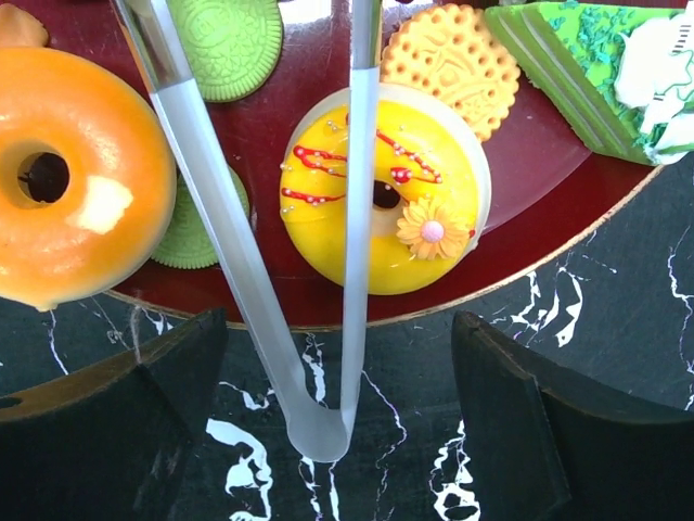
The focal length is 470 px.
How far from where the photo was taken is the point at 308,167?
0.143 metres

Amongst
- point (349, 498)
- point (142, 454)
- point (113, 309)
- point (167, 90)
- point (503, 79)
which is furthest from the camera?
point (349, 498)

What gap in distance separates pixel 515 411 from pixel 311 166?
89 mm

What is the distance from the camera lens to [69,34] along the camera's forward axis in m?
0.154

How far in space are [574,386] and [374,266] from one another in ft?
0.272

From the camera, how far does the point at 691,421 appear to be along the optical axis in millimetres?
42

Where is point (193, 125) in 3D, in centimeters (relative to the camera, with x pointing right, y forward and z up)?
(-3.8, 11.8, 3.4)

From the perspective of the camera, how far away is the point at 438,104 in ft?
0.478

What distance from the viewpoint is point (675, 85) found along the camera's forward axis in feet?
0.419

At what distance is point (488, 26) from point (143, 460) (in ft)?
0.494

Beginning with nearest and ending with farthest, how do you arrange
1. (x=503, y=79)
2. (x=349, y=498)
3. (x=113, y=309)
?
1. (x=503, y=79)
2. (x=113, y=309)
3. (x=349, y=498)

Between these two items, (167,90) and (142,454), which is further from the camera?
(167,90)

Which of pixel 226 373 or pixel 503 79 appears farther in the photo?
pixel 226 373

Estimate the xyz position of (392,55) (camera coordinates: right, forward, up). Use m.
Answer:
(0.014, 0.149, 0.065)

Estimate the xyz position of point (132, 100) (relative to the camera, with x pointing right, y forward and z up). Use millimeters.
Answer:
(-58, 128, 43)

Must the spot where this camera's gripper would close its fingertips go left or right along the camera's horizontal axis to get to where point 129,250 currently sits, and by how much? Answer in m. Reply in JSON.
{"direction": "left", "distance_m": 0.056}

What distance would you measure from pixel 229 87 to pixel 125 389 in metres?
0.102

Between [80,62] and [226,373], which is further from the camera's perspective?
[226,373]

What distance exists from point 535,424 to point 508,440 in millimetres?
16

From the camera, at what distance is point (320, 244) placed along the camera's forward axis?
154 mm

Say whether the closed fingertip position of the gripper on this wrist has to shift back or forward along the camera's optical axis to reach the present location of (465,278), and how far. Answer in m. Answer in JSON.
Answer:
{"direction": "forward", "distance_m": 0.024}

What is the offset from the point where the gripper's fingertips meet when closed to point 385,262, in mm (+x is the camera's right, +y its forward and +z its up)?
(16, 6, 19)

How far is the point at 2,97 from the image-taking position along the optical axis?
11.9 centimetres

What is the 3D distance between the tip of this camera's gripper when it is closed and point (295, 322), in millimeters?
24

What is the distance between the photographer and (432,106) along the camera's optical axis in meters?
0.142

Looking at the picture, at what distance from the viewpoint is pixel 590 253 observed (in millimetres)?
197
